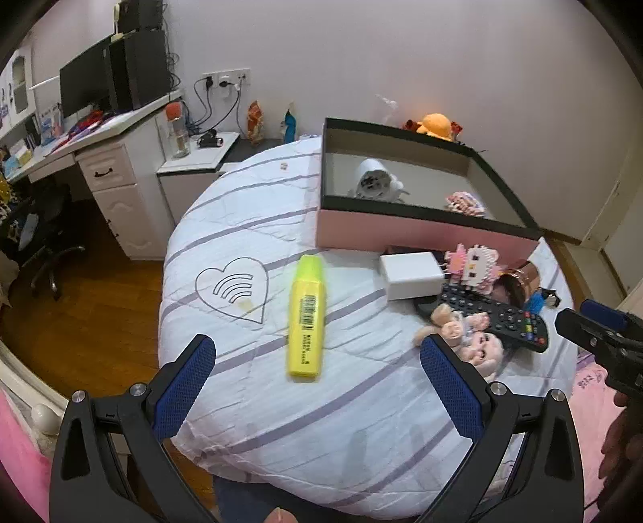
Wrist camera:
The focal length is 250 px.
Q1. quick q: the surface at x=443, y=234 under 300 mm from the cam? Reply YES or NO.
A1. YES

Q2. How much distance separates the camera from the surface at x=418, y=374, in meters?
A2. 0.161

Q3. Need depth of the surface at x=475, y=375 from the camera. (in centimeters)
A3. 7.0

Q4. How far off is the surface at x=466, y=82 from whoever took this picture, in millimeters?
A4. 822

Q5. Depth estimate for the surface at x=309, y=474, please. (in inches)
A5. 4.5

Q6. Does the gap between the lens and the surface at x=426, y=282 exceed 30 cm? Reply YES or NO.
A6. NO

